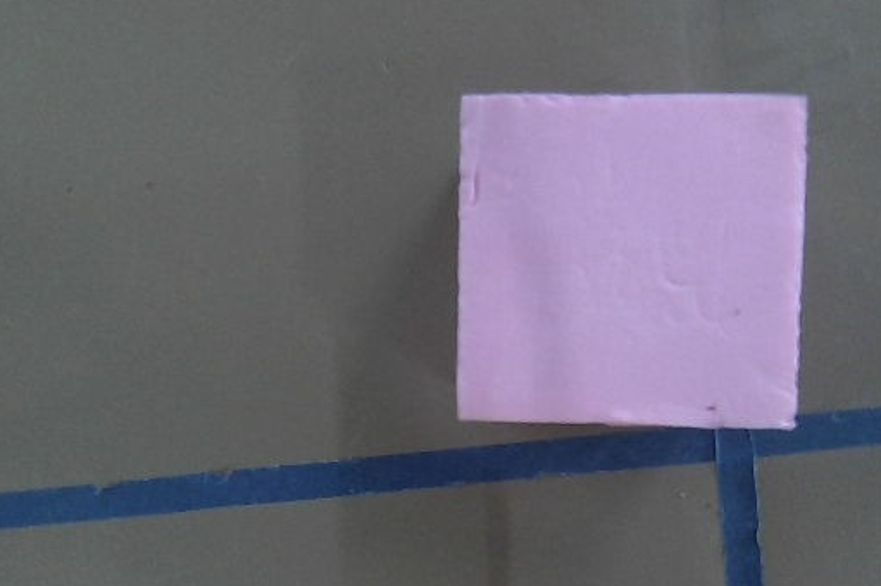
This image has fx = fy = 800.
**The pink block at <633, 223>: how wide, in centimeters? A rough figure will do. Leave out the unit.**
6

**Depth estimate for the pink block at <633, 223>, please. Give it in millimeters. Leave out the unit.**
144

